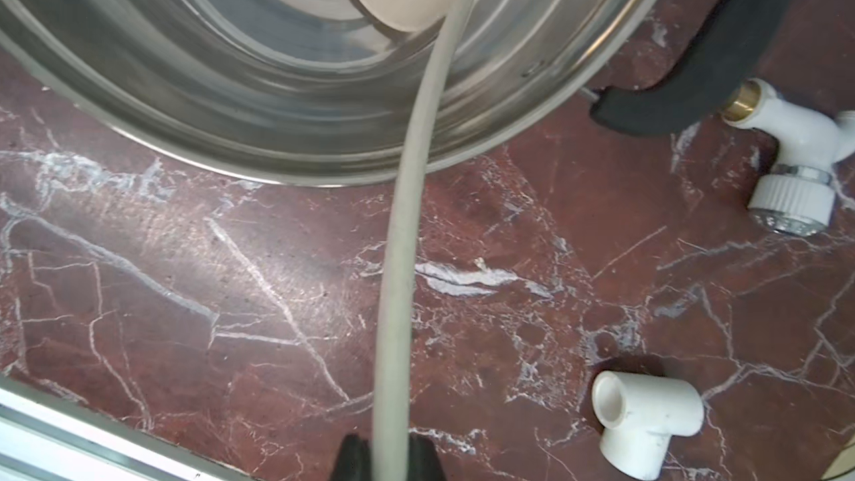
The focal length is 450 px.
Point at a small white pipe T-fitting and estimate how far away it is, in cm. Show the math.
Location: (648, 408)
Edge pixels: (601, 422), (693, 434)
Apparent size = √((693 − 601)² + (434 − 422)²) = 93 px
Actual size ≈ 6.1 cm
Depth = focal length × actual size / apparent size = 450 × 6.1 / 93 = 29.5 cm
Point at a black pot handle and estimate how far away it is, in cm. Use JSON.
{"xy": [715, 65], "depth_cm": 15.1}
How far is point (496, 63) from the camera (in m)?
0.185
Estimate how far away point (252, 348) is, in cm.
28.7
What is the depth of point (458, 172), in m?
0.278
